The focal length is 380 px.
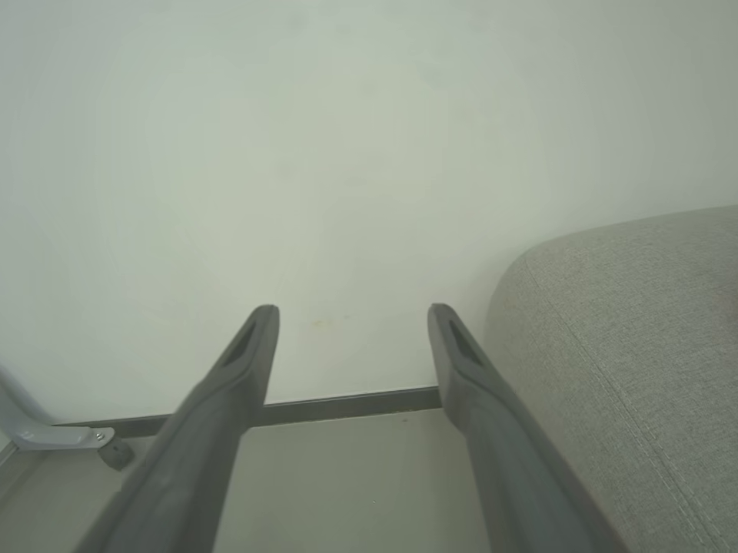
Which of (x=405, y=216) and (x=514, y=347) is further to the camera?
(x=405, y=216)

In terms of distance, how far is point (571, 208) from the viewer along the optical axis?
1.586 ft

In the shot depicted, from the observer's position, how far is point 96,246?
537 mm

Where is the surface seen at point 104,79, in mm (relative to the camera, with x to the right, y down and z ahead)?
(-305, -228, 435)

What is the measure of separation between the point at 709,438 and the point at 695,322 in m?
0.09

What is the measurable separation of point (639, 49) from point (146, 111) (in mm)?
553

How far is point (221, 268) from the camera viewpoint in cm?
54.7

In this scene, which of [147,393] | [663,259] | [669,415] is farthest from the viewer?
[147,393]

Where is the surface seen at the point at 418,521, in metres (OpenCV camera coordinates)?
(0.070, 0.343, 0.495)

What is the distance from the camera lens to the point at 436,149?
18.03 inches

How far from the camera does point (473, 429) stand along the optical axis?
7.4 cm

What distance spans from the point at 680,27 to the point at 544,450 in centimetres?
52.1

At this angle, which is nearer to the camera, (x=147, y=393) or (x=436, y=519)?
(x=436, y=519)

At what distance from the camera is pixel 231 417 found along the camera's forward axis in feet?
0.24

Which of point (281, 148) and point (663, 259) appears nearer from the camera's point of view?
point (663, 259)

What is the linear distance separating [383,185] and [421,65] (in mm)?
135

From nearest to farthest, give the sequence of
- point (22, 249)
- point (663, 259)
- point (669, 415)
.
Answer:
point (669, 415) < point (663, 259) < point (22, 249)

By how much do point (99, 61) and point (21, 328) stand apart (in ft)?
1.58

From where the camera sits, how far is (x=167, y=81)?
0.43m

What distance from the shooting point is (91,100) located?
0.45m

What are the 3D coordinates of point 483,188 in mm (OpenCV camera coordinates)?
(144, -110, 477)

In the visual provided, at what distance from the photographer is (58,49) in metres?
0.42

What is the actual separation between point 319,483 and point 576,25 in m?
0.68
